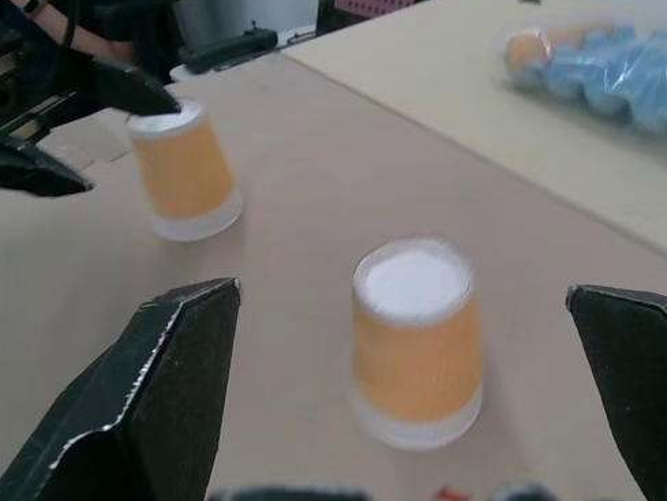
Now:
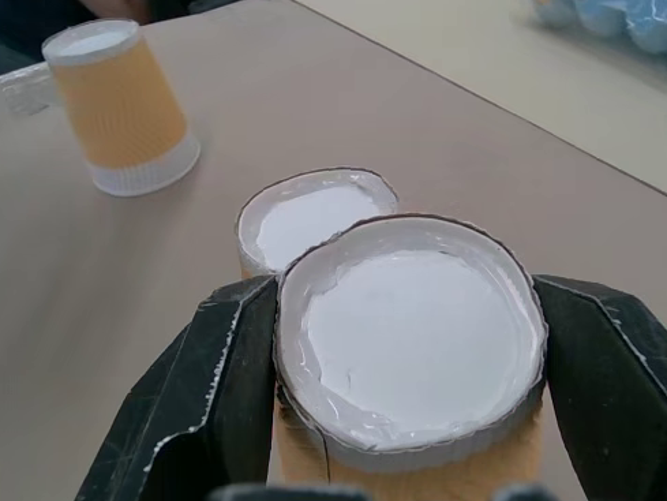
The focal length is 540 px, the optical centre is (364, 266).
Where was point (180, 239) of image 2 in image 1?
[245, 278]
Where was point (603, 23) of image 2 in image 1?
[566, 90]
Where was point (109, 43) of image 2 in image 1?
[183, 121]
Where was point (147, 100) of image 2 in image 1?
[208, 164]
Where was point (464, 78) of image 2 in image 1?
[456, 135]
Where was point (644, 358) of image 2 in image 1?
on the gripper
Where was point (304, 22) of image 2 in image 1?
[309, 82]
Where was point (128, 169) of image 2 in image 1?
[190, 221]
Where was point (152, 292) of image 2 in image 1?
hidden
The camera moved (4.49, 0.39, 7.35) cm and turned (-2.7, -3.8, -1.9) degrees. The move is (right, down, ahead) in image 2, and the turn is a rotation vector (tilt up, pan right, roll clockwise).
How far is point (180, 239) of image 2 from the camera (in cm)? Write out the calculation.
In image 1: (245, 278)
Lens distortion: small
With the camera's turn undone = (245, 278) rotated by (2.7, 3.8, 1.9) degrees = (282, 249)
Shift in x = 282 - 180 = 102 px
Pixels from centre = 282 - 364 = -82 px
Depth = (focal length * move right - pixels from centre * move ahead) / shift = (540 * 4.49 - (-82) * 7.35) / 102 = (2424.6 - (-602.7)) / 102 = 3027.3 / 102 = 29.7 cm
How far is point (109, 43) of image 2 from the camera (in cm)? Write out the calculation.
In image 1: (183, 121)
Lens distortion: small
With the camera's turn undone = (183, 121) rotated by (2.7, 3.8, 1.9) degrees = (225, 91)
Shift in x = 225 - 109 = 116 px
Pixels from centre = 225 - 364 = -139 px
Depth = (focal length * move right - pixels from centre * move ahead) / shift = (540 * 4.49 - (-139) * 7.35) / 116 = (2424.6 - (-1021.65)) / 116 = 3446.25 / 116 = 29.7 cm
